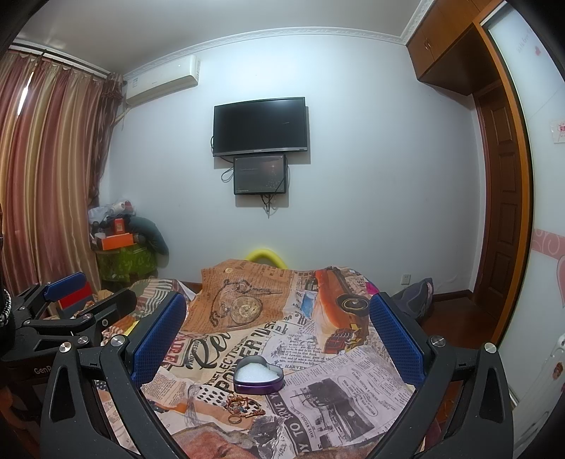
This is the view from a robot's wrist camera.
* **distance from camera to pixel (194, 135):** 1.64 m.
* **estimated depth of pixel (192, 229):** 1.77 m.
* **measured depth of pixel (409, 198):** 1.49 m.
* **distance pixel (194, 135) to pixel (453, 213):** 2.36 m.
* **distance camera to pixel (383, 328):** 0.10 m.
* **pixel (213, 345) vs pixel (169, 188) nearer:** Pixel (213, 345).
* **pixel (453, 213) depth estimate:** 1.44 m.
* **direct distance pixel (169, 188)–pixel (383, 328):** 1.98 m.
